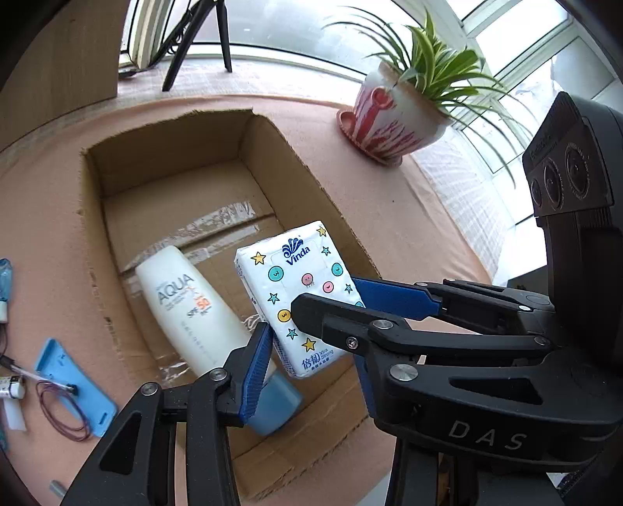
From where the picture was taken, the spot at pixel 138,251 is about 6.7 inches away.
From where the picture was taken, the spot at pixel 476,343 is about 2.5 inches away.
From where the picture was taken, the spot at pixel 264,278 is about 4.6 inches away.
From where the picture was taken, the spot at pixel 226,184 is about 9.0 inches away.
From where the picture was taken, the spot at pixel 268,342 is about 4.2 inches away.
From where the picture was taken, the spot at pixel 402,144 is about 13.8 inches away.
